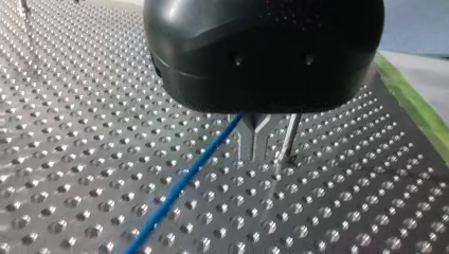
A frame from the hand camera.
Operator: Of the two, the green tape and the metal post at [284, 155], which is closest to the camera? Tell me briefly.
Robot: The metal post, it seems.
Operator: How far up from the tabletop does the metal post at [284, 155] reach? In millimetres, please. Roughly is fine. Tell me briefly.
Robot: I'd say 41 millimeters.
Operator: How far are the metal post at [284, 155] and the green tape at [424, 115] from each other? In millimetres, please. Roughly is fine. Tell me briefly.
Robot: Somewhere around 226 millimeters.
